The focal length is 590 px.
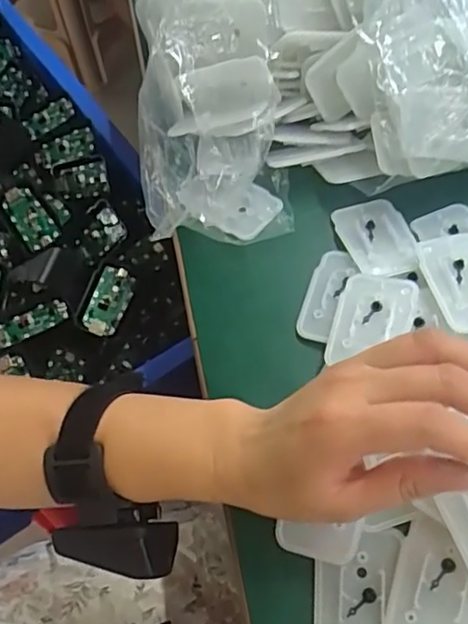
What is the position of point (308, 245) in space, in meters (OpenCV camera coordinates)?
(0.050, -0.044, 0.392)

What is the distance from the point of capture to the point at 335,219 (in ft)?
1.311

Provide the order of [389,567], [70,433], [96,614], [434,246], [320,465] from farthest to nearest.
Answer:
[96,614] > [434,246] > [70,433] > [389,567] > [320,465]

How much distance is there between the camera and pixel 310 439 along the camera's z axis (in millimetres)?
239

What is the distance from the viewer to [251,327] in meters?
0.369

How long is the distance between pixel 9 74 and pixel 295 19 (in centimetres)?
39.0

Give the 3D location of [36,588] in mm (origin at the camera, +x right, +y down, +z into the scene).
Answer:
(-139, 196, 416)

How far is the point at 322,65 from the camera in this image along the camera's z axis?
392 mm

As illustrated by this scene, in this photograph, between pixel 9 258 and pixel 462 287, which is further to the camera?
pixel 9 258

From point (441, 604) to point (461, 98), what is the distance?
0.941ft

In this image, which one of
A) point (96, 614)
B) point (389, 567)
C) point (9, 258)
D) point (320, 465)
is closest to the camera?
point (320, 465)

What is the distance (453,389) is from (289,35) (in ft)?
0.873

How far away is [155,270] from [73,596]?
283 mm

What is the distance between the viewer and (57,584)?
0.419 m

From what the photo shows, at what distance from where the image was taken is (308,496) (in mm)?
246

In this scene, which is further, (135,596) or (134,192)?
(134,192)

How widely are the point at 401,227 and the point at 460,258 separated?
0.052 meters

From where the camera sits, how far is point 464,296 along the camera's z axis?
13.22 inches

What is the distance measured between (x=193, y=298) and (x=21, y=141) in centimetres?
34.0

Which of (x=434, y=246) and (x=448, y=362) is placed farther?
(x=434, y=246)

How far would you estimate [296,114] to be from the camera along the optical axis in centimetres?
41.9

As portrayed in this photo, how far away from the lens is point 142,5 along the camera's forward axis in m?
0.437

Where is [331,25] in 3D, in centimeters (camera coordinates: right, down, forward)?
(6.5, -18.9, 39.4)
